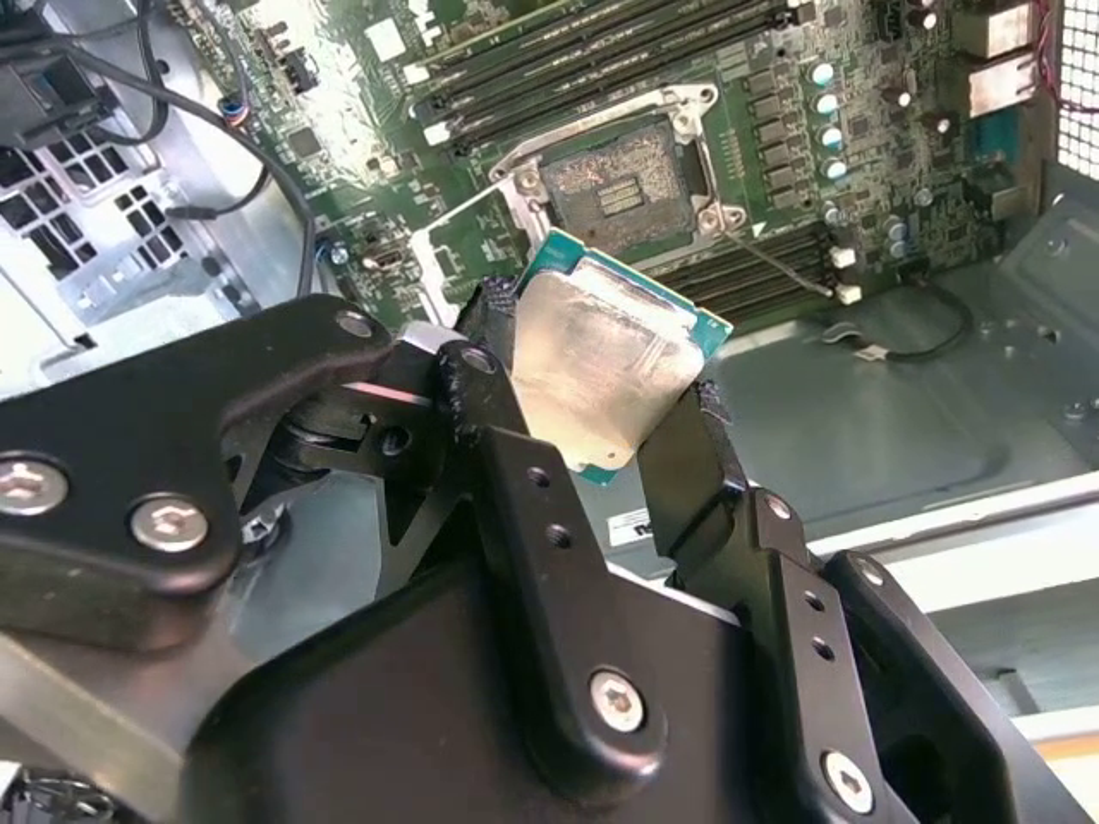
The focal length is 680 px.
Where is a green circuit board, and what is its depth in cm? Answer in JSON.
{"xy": [361, 81], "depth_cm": 28.2}
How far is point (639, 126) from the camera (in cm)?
28.8
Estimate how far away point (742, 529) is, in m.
0.112
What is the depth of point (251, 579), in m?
0.342
